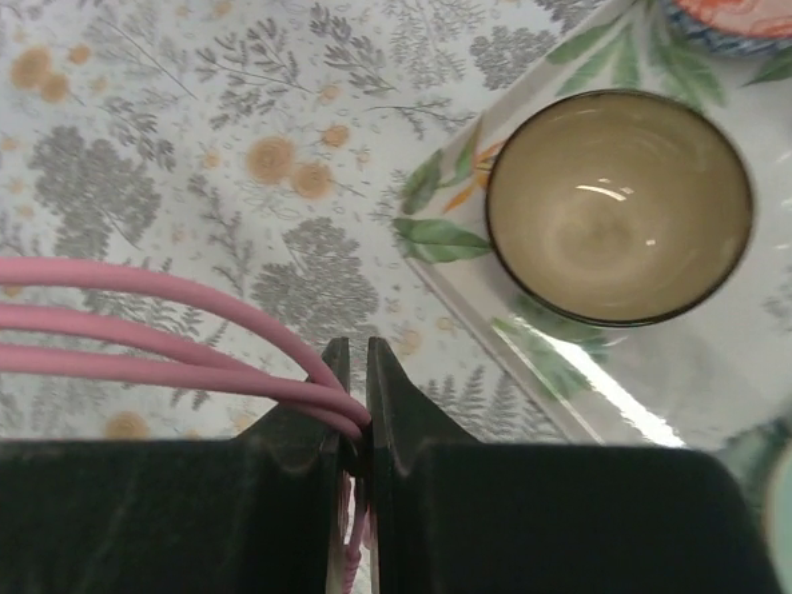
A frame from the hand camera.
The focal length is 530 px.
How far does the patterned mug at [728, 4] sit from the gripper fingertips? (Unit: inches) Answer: The fingertips are 14.2in from the patterned mug at [728, 4].
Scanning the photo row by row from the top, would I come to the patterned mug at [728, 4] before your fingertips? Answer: Yes.
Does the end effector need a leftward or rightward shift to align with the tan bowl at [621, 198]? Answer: right
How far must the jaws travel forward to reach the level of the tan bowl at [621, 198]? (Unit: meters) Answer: 0.161m forward.
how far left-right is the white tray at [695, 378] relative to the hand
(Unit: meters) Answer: 0.193m right or so.
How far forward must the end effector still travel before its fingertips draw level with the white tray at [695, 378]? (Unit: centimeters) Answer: 7.1cm along the approach axis.
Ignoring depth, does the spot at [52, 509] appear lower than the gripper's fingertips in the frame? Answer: Yes.
